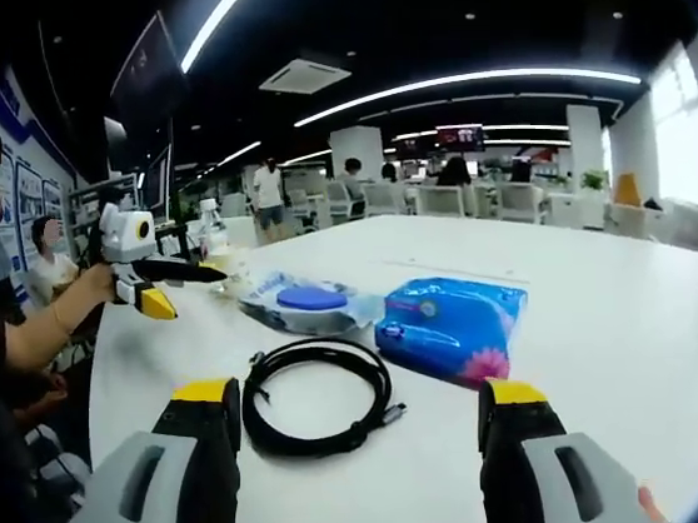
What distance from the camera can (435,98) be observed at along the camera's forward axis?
4137mm

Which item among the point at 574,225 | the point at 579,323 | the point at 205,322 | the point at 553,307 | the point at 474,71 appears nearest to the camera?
the point at 579,323

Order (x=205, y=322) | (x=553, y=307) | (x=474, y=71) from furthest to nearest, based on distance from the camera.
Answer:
(x=474, y=71)
(x=205, y=322)
(x=553, y=307)

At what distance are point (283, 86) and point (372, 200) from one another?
2221 millimetres

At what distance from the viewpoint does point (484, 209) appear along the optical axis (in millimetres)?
2767

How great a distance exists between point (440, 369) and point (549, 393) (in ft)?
0.340

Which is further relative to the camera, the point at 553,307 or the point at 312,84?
the point at 312,84

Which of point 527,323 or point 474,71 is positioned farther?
point 474,71

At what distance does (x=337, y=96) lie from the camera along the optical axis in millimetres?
4141

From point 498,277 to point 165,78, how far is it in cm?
95.1

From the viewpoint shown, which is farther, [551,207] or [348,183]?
[348,183]

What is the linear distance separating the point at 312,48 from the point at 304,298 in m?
3.471

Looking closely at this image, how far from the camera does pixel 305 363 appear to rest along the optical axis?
0.247 meters

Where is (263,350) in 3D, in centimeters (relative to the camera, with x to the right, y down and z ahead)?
(-9.6, 10.0, 27.4)

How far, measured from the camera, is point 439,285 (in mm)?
242

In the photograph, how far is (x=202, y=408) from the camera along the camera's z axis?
70 mm

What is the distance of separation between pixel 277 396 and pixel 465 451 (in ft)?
0.521

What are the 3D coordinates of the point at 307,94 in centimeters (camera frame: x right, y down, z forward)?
(-73.4, -286.5, 384.5)

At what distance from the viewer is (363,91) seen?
154.45 inches

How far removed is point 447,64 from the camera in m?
2.959

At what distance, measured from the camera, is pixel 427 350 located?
0.701 ft

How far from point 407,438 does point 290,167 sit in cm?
557.3

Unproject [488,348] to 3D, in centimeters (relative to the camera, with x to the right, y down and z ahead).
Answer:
(11.0, 6.9, 18.1)
